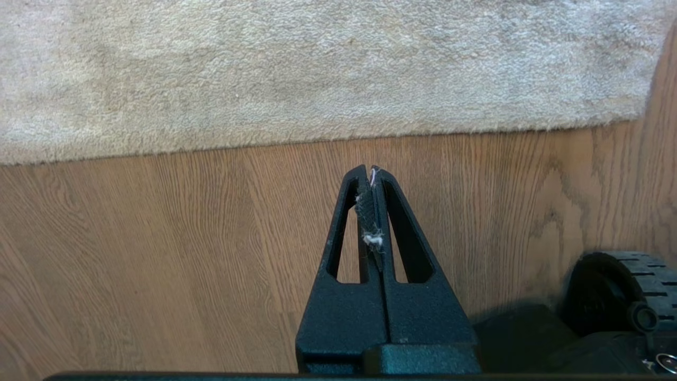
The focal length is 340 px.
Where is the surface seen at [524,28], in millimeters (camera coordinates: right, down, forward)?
(196, -180, 364)

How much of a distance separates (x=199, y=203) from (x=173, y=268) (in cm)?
13.1

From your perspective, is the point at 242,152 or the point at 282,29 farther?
the point at 242,152

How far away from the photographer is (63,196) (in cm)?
50.1

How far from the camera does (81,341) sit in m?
0.627

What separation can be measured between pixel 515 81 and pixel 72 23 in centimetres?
50.6

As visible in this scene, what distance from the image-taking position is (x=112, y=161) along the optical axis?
18.53 inches

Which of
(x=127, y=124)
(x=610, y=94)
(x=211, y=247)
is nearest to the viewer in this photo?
(x=610, y=94)

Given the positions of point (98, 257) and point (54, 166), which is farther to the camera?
point (98, 257)

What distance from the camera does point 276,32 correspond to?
383 millimetres

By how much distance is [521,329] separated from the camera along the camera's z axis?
1.535 feet

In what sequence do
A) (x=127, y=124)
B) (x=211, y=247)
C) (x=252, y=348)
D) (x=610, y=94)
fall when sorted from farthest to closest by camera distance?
(x=252, y=348) > (x=211, y=247) > (x=127, y=124) > (x=610, y=94)

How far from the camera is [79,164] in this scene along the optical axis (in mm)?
475

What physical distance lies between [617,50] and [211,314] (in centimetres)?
65.2

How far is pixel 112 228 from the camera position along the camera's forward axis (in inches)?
20.40

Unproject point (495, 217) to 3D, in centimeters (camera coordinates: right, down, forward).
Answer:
(21.4, 2.8, 47.3)

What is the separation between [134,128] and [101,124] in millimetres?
43

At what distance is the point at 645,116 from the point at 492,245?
0.236m

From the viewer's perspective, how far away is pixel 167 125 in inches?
17.10

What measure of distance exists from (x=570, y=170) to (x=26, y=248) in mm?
813

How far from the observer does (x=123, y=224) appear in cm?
51.4

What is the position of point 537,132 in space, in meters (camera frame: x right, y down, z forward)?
(0.244, -0.080, 0.424)

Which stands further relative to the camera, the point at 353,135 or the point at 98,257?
the point at 98,257
